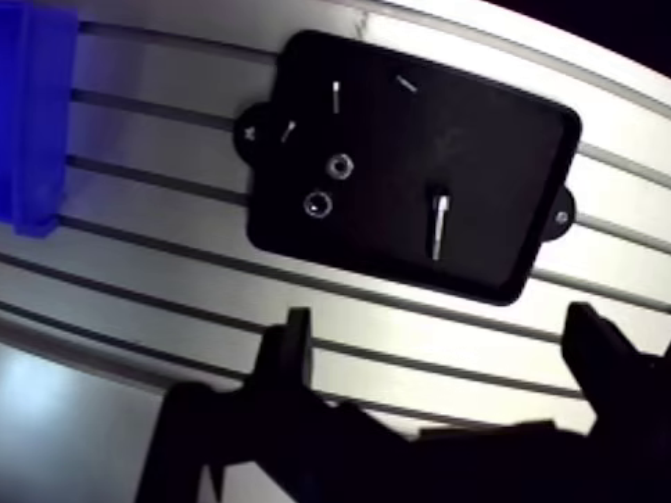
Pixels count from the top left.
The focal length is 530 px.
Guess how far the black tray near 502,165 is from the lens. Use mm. 345 mm
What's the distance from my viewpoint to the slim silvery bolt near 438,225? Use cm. 35 cm
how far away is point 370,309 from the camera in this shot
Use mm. 398 mm
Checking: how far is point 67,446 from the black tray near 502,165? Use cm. 47 cm
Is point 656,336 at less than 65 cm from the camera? yes
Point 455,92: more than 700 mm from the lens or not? no
